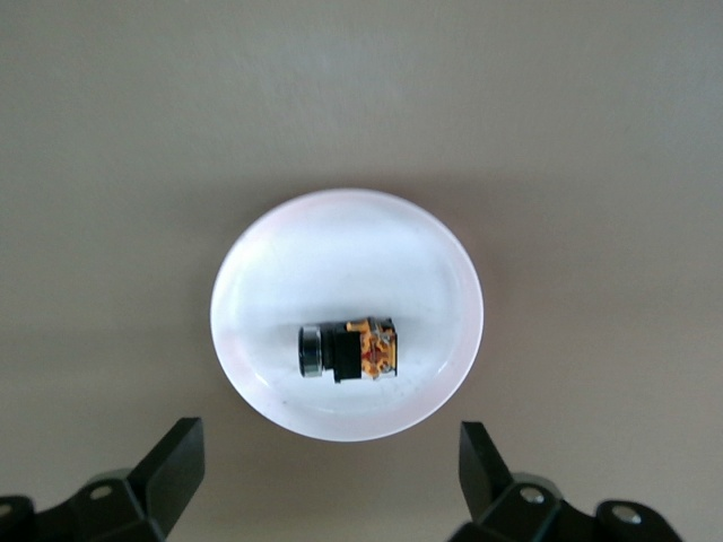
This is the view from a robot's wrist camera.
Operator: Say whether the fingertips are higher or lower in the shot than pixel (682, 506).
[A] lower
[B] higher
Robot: [B]
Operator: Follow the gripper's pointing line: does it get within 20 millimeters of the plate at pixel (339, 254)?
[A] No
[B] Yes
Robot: [A]
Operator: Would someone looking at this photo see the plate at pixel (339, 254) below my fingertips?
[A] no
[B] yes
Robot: [A]
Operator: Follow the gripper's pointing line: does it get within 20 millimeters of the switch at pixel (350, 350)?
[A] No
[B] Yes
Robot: [B]
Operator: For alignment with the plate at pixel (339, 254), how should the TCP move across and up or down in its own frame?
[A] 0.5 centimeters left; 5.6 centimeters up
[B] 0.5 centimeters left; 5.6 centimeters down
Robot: [A]
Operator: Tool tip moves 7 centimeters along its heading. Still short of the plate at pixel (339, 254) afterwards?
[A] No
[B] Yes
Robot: [B]
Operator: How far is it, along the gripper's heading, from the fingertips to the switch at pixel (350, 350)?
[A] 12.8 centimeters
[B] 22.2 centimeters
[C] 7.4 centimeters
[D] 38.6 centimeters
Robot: [A]
